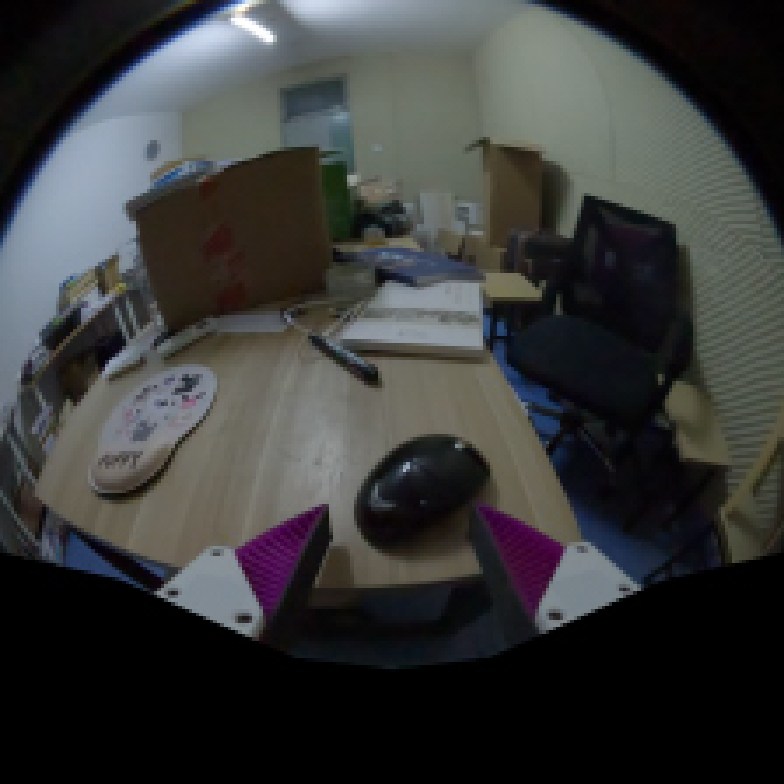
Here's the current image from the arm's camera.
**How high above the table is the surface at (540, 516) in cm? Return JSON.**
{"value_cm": 0.0}

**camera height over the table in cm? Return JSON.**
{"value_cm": 19.8}

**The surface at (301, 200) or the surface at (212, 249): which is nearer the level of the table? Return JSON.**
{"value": "surface at (212, 249)"}

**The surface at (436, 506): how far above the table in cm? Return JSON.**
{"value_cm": 2.8}

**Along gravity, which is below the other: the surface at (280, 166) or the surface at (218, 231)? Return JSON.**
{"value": "surface at (218, 231)"}

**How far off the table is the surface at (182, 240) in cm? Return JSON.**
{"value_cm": 19.2}

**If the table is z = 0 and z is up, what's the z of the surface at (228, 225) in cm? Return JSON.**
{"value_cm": 18.8}

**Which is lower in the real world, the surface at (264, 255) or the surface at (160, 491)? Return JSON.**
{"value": "surface at (160, 491)"}

